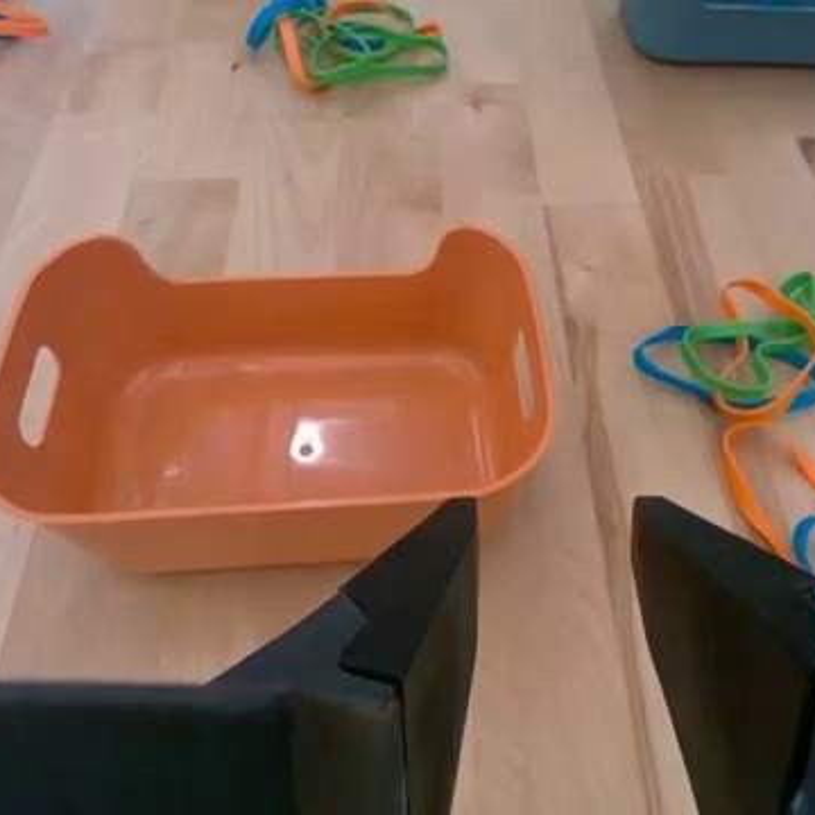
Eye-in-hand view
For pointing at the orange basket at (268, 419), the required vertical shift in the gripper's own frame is down.
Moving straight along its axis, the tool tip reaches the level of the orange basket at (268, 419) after 15.1 cm.
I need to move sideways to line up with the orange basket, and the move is 9.0 cm left.
